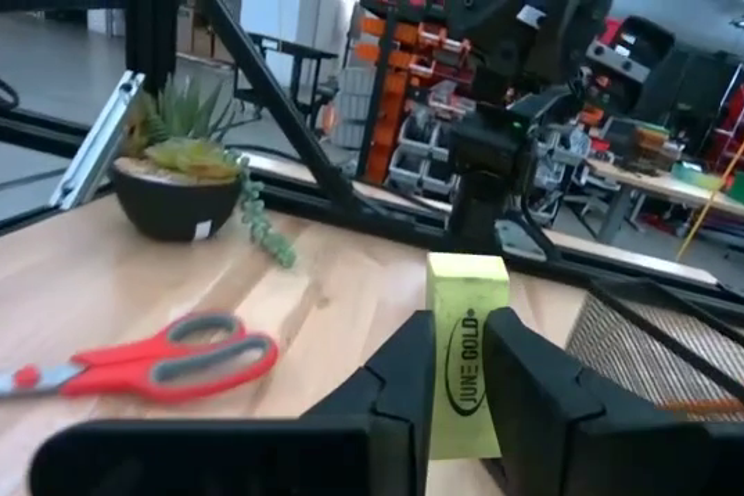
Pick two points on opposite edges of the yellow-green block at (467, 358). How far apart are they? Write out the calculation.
Real size: about 4.8 cm
Opposite edges: (467, 254), (467, 457)
Size in pixels = 457 - 254 = 203 px
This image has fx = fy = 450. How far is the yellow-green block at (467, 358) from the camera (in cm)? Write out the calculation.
Distance from the camera = focal length * real size / size in pixels = 450 * 4.8 / 203 = 10.6 cm
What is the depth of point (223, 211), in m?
0.38
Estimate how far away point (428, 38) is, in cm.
204.2
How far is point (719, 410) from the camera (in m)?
0.19
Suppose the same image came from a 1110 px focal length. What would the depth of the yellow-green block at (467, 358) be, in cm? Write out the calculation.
Distance from the camera = focal length * real size / size in pixels = 1110 * 4.8 / 203 = 26.2 cm
